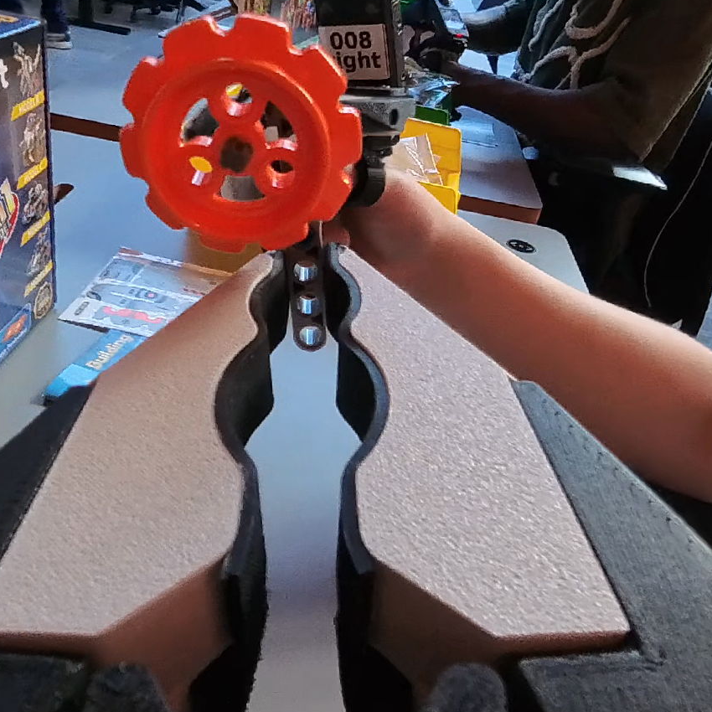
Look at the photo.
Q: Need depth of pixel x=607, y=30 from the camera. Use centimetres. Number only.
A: 111.4
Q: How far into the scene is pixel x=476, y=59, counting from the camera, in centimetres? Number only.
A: 141.3
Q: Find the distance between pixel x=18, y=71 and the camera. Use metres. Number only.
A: 0.397
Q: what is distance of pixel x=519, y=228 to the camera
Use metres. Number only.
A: 0.867
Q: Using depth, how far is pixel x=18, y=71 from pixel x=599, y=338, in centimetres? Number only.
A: 39.7
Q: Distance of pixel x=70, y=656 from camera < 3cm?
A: No.
